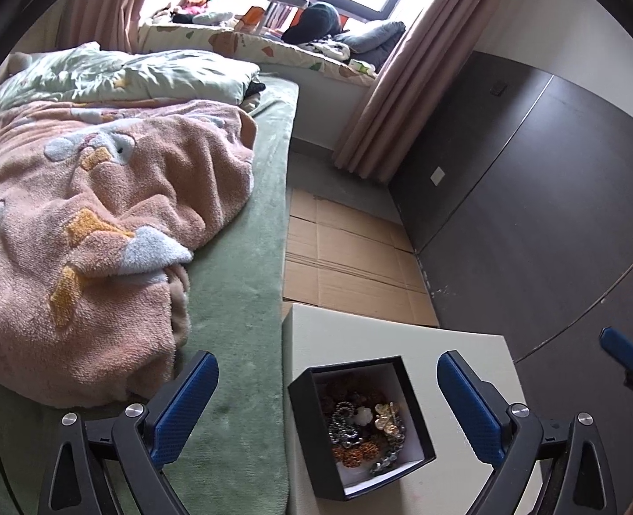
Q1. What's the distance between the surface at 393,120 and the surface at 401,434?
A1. approx. 1547 mm

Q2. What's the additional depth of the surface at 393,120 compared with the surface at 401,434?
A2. approx. 1156 mm

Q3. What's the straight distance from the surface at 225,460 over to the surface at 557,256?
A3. approx. 967 mm

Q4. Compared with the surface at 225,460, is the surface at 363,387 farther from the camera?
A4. yes

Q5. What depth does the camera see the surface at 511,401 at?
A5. approx. 328 mm

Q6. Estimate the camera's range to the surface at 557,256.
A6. approx. 603 mm

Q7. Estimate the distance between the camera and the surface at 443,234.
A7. approx. 1187 mm

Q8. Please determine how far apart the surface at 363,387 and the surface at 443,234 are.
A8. approx. 1129 mm

